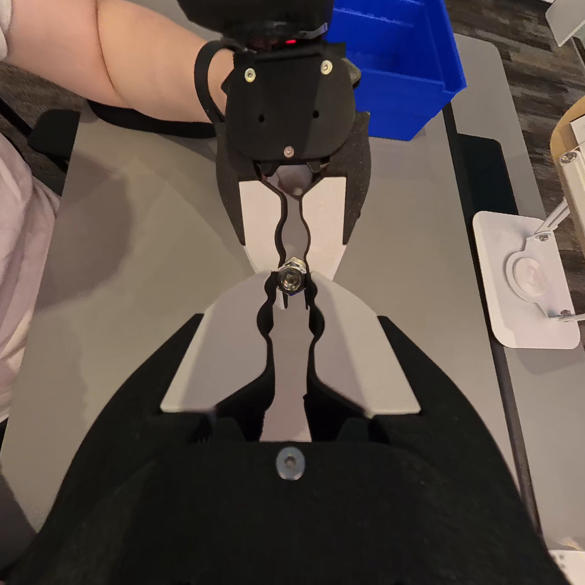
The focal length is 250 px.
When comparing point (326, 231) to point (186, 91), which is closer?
point (326, 231)

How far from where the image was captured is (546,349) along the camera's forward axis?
378 millimetres

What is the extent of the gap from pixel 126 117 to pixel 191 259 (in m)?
0.208

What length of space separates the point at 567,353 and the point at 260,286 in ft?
1.744

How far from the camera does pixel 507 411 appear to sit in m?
0.341

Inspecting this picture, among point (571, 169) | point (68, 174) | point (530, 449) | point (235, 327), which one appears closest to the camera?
point (235, 327)

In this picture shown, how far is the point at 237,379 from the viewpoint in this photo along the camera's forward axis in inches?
2.74

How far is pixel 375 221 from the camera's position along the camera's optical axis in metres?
0.375

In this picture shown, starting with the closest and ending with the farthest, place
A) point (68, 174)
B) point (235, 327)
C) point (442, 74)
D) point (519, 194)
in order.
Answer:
point (235, 327), point (68, 174), point (442, 74), point (519, 194)

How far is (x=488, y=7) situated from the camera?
6.610ft

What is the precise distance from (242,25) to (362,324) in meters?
0.101

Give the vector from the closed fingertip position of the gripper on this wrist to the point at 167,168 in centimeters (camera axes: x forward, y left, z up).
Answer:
(18.7, 16.8, 15.7)

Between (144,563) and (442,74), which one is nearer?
(144,563)

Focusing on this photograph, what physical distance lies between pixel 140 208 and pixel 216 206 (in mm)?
93

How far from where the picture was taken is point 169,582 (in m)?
0.036

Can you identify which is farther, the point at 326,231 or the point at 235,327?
the point at 326,231

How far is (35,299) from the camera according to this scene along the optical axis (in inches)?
11.24

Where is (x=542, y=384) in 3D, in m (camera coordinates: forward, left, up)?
(0.362, -0.369, -0.136)

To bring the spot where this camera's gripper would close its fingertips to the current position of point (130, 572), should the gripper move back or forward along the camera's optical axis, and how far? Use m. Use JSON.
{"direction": "back", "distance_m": 0.106}

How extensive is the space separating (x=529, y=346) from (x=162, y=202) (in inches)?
22.19

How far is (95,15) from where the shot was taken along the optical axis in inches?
9.54

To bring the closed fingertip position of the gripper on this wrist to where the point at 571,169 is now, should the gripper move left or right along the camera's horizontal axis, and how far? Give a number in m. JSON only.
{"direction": "right", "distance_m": 0.307}

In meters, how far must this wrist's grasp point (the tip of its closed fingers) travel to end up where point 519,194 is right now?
0.541

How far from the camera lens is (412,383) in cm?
6.9

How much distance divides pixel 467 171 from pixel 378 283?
0.291m

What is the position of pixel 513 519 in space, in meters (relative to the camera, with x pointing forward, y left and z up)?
(0.045, -0.041, -0.042)

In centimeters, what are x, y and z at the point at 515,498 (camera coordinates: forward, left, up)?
(4.8, -4.4, -4.0)
